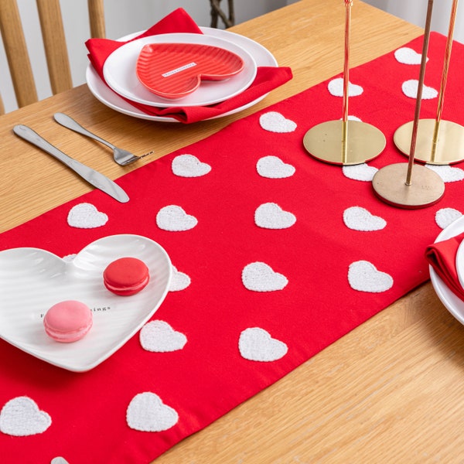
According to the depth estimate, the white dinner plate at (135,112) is 1.40 m from the camera.
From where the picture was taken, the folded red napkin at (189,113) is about 1.37 m away.
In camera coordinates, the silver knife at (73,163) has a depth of 1.34 m.
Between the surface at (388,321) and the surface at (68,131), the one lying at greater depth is the surface at (68,131).
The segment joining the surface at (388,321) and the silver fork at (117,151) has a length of 0.43 m.
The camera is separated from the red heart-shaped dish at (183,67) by 1.46 m.
